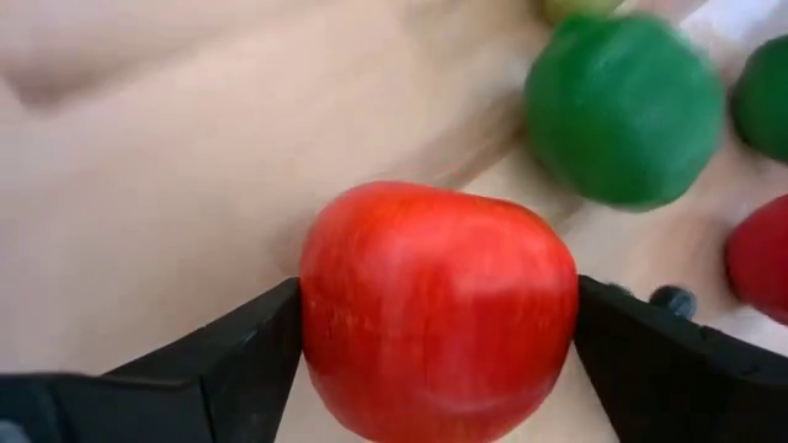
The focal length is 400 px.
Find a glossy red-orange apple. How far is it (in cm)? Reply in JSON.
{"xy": [438, 313], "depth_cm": 7.9}
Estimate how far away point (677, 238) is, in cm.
22.2
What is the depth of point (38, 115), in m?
0.114
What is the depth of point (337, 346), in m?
0.085
